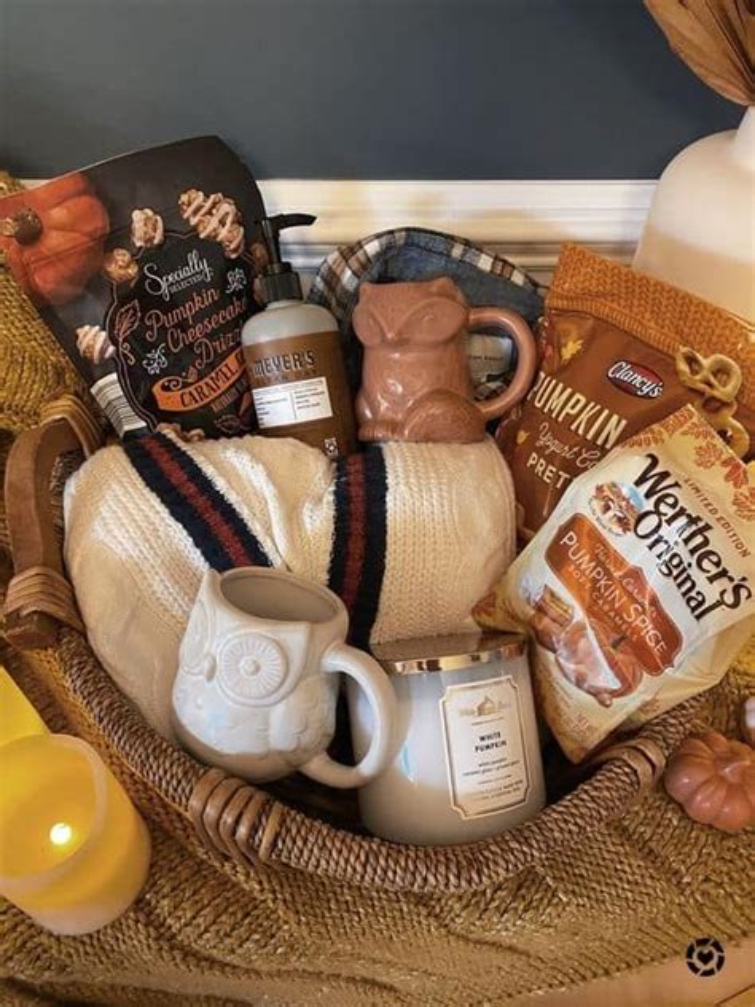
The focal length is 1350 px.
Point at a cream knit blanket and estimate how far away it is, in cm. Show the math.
Position in the image: (292, 537)
Edge pixels: (69, 572), (512, 512)
Apparent size = √((512 - 69)² + (572 - 512)²) = 447 px
Actual size ≈ 33.3 cm
Distance from the camera = focal length × actual size / apparent size = 1350 × 33.3 / 447 = 100.6 cm
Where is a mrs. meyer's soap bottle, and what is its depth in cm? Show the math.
Position in the image: (295, 357)
Edge pixels: (266, 217), (320, 450)
Apparent size = √((320 - 266)² + (450 - 217)²) = 239 px
Actual size ≈ 18.7 cm
Distance from the camera = focal length × actual size / apparent size = 1350 × 18.7 / 239 = 105.6 cm
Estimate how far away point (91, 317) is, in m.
1.060
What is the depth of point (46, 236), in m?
1.035
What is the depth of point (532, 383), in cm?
108.8
